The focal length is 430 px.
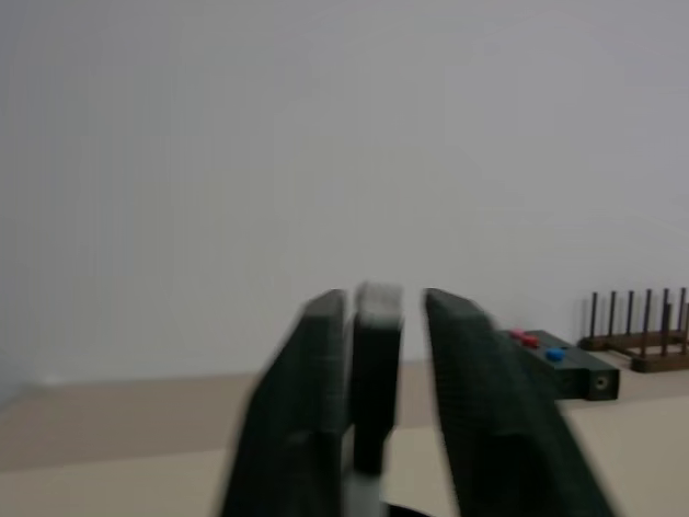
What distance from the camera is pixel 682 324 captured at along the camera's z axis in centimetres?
79.6

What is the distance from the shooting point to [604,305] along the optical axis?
768 mm

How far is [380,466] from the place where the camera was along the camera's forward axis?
90mm

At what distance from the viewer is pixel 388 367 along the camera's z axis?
88 mm

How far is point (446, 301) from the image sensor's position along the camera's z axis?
85 mm

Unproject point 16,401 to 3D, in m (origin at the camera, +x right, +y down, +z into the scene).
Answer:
(-0.372, 0.163, 0.478)

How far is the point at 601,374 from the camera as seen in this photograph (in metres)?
0.527

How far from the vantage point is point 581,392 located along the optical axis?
53.2 cm

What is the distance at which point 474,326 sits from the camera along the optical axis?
7.5 cm

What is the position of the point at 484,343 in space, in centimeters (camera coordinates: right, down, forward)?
(2.3, 1.4, 7.1)

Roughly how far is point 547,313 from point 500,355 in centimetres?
75.0

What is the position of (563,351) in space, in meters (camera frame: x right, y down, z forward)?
(0.294, 0.124, 0.567)

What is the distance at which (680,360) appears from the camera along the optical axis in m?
0.656
